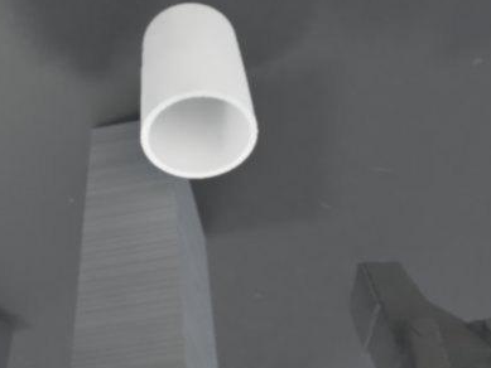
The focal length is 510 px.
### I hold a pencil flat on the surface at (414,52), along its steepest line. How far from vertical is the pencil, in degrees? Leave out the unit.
90

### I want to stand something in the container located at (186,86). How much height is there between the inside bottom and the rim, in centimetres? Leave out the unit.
3.8

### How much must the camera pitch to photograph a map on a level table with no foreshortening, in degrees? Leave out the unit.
49

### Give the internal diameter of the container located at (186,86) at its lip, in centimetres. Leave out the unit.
2.8

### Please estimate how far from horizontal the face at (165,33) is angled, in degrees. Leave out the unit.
89

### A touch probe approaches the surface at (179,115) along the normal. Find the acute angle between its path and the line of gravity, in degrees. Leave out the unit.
89

